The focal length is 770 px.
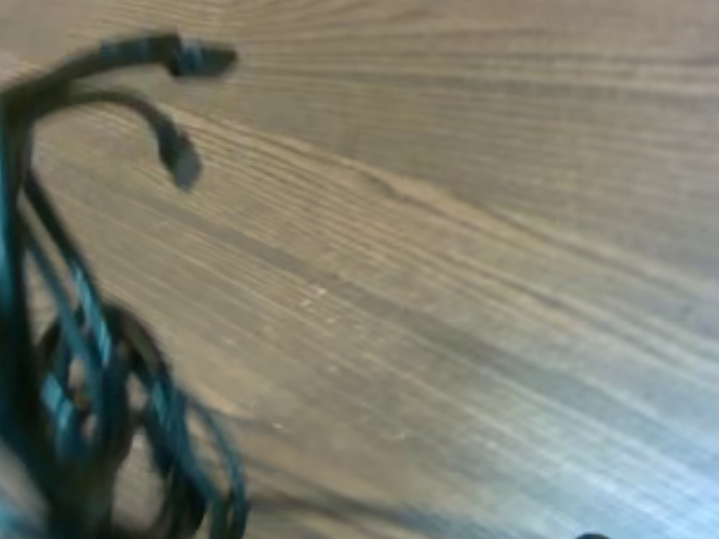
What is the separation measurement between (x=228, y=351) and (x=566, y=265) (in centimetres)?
19.0

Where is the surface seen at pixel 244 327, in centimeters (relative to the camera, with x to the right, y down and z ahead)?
(-6.8, 3.4, 44.7)

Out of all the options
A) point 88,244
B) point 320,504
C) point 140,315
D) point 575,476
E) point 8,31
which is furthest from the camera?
point 8,31

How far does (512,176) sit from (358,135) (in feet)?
0.340

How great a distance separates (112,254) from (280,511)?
0.227m

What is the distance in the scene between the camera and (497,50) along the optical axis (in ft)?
1.592

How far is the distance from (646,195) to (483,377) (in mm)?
122

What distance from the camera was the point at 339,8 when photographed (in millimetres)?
555

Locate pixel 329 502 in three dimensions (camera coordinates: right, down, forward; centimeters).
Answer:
(-1.6, 11.6, 37.9)

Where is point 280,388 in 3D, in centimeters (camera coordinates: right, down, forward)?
(-4.4, 6.6, 41.9)

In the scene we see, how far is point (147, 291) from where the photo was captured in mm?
485

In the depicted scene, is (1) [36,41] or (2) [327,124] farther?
(1) [36,41]

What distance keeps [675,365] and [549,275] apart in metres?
0.072

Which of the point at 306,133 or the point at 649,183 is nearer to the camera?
the point at 649,183

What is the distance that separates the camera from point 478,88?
0.476m

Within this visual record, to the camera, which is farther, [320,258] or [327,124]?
[327,124]

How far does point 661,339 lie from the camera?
368mm

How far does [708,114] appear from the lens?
16.41 inches

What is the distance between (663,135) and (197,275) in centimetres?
27.2

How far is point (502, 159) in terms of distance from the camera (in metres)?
0.445

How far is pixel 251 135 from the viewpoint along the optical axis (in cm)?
52.3

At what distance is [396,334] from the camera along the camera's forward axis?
0.413 m

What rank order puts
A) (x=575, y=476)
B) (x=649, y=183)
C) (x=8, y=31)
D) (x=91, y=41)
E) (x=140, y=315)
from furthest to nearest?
(x=8, y=31) → (x=91, y=41) → (x=140, y=315) → (x=649, y=183) → (x=575, y=476)
